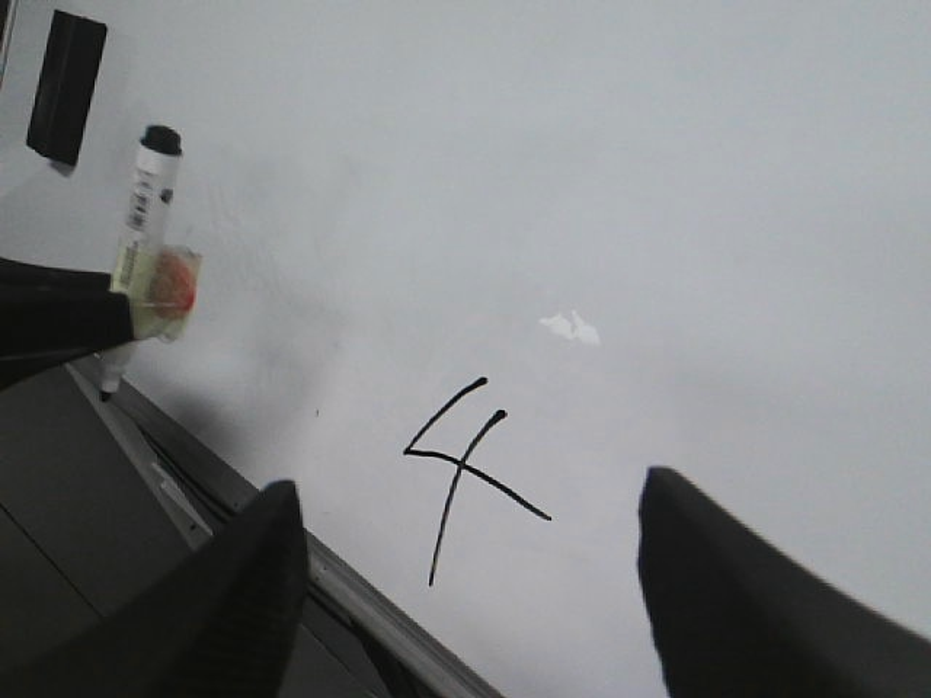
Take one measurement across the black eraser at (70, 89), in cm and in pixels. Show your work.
Real size ≈ 4.4 cm
Endpoints: (39, 83), (93, 95)
Apparent size = √((93 − 39)² + (95 − 83)²) = 55 px
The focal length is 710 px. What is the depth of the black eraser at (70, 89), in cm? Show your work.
Depth = focal length × real size ÷ apparent size = 710 × 4.4 ÷ 55 = 56.8 cm
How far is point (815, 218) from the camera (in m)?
0.24
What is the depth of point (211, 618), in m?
0.08
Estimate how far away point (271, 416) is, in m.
0.43
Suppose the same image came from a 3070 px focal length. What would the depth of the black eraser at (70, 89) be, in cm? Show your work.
Depth = focal length × real size ÷ apparent size = 3070 × 4.4 ÷ 55 = 245.6 cm
